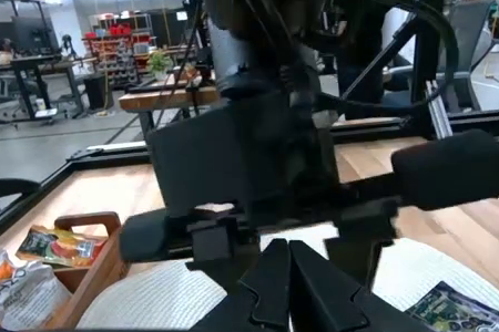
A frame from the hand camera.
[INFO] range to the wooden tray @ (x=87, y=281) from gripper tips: 28.1 centimetres
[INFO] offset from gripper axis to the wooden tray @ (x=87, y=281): left 17.0 centimetres, down 12.9 centimetres
